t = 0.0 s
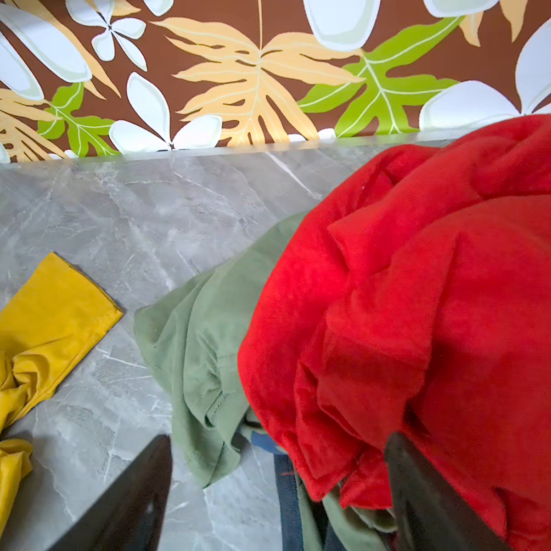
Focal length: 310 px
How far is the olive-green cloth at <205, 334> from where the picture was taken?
22.1 cm
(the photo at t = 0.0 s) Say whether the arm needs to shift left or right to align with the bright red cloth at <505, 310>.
Right
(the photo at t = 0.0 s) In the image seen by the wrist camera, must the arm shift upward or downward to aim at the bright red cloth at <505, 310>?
Up
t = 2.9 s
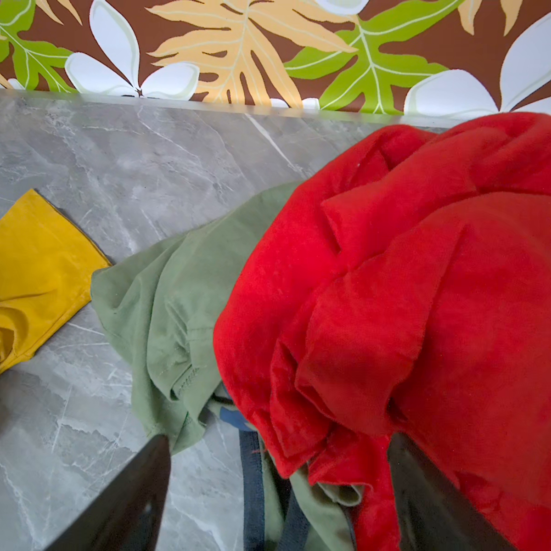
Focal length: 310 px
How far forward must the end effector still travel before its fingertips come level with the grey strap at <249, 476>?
7.0 cm
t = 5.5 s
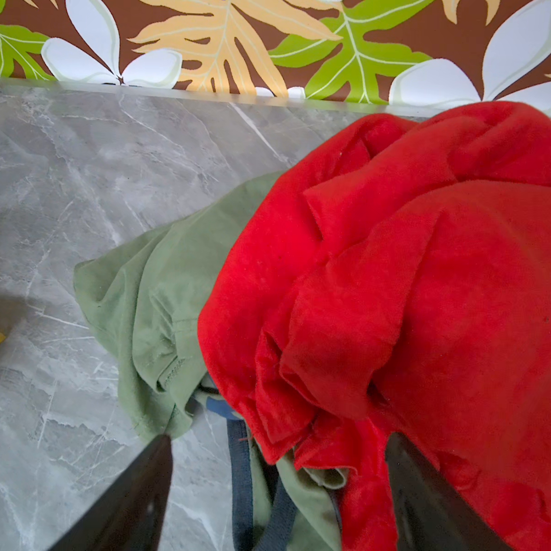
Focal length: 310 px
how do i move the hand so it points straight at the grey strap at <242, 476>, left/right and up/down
Left 2.2 cm and down 12.6 cm
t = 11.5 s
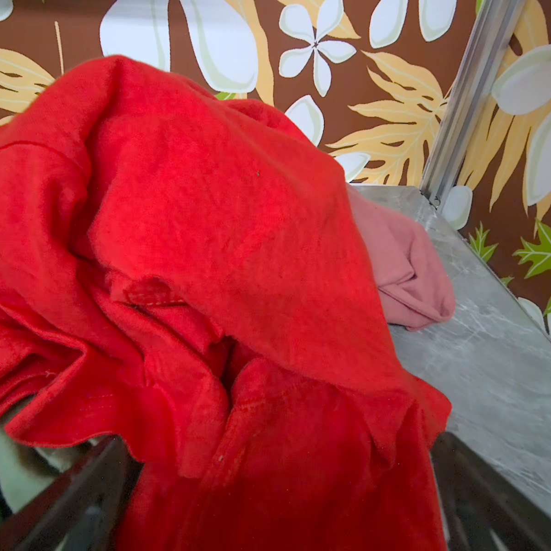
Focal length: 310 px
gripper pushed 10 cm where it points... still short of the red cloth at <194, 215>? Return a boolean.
False
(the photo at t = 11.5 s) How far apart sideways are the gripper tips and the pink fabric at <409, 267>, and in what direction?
Right 10.7 cm
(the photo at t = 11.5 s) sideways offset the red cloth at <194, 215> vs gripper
Left 3.0 cm
